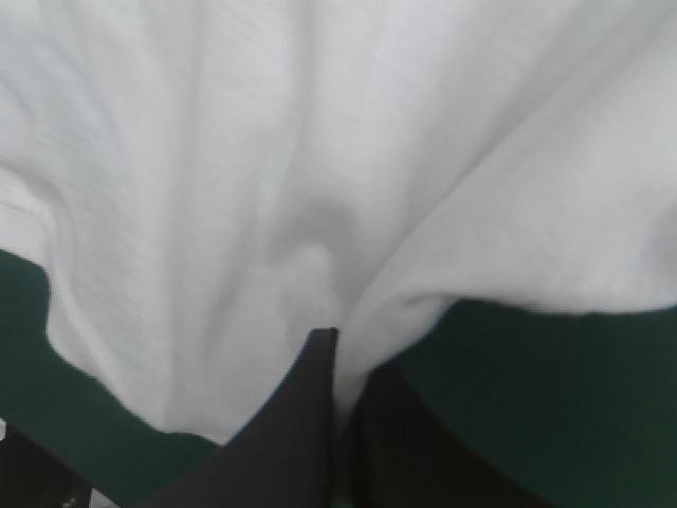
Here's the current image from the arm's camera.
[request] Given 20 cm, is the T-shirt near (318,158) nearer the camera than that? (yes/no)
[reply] Yes.
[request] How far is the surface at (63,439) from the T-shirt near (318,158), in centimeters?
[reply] 16.8 cm.
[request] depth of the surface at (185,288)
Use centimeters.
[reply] 14.4 cm.
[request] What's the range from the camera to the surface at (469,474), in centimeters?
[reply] 6.7 cm.
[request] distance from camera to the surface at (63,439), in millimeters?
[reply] 207 mm.
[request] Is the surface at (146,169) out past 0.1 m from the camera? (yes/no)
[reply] Yes.
